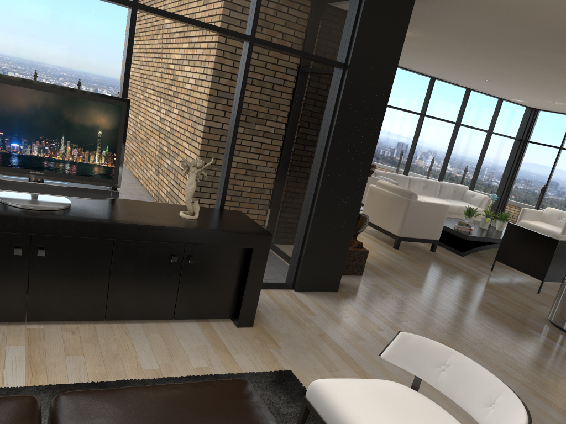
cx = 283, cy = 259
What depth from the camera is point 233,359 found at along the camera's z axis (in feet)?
10.4

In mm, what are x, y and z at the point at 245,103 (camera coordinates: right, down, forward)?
(-294, -1226, 3850)

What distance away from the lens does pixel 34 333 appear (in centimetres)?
296

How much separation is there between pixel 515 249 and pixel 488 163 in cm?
470

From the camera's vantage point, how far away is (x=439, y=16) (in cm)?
470

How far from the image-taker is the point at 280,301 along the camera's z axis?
14.1 feet

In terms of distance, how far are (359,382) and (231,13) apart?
9.12ft

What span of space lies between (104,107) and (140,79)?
598mm

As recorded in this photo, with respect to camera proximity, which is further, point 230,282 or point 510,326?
point 510,326

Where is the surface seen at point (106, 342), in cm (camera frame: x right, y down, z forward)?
(-110, 52, 305)

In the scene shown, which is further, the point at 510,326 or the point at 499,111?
the point at 499,111

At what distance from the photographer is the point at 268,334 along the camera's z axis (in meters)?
3.63

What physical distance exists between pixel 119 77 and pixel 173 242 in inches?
49.4

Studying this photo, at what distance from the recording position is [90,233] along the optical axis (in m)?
2.91

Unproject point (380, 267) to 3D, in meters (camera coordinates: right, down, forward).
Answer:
(1.21, 0.11, 6.04)

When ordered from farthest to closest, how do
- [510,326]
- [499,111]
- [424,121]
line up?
[499,111], [424,121], [510,326]

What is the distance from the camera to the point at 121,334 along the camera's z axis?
3.17m

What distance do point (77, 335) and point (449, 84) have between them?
8.88m

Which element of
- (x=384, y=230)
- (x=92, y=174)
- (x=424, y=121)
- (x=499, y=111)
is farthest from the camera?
(x=499, y=111)

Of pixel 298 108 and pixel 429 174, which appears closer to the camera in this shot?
pixel 298 108

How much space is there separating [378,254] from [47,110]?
4.70 metres

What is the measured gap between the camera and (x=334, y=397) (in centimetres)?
220

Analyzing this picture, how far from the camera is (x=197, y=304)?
350 cm
